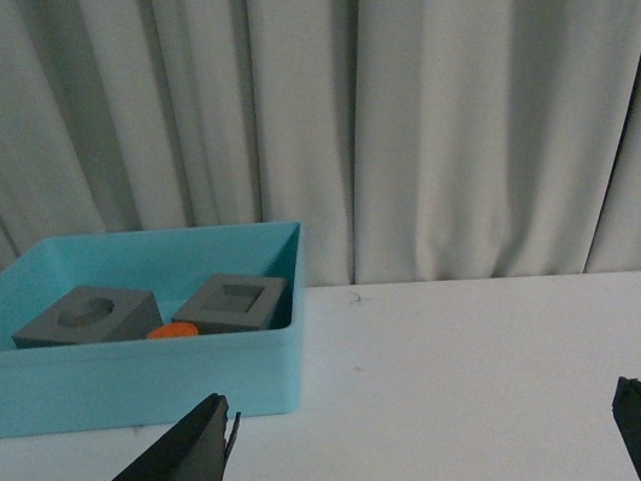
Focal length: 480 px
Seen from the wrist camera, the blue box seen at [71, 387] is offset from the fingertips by 10.2 inches left.
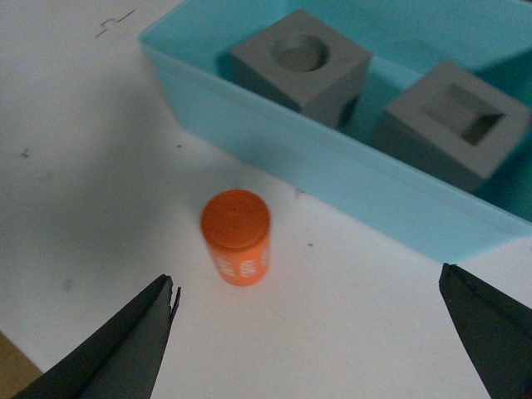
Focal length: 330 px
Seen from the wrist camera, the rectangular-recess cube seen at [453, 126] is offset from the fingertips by 5.5 inches right.
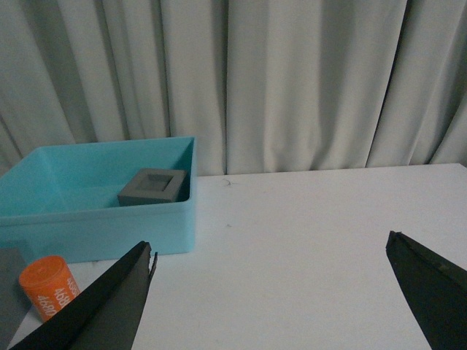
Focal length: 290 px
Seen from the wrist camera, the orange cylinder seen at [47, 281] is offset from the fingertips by 8.3 inches left.
